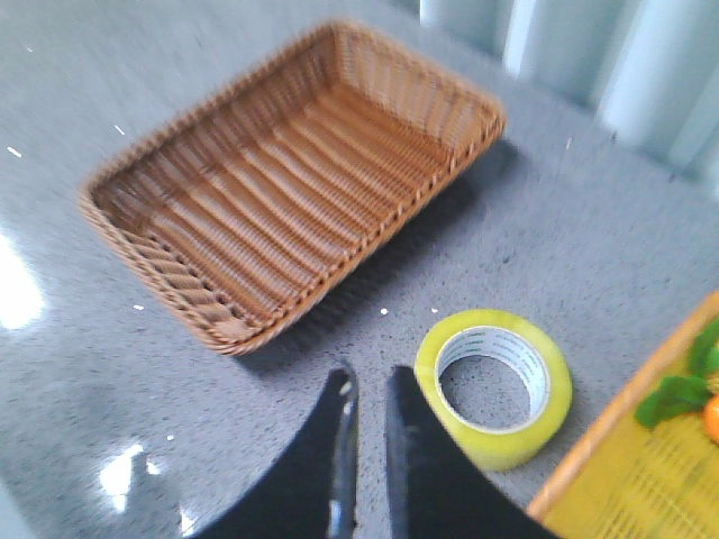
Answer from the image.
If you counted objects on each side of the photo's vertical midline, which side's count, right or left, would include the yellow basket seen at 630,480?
right
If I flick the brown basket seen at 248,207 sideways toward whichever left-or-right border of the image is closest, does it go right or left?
left
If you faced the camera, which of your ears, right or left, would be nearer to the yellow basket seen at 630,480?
left
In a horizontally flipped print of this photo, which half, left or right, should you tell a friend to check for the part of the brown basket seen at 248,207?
right
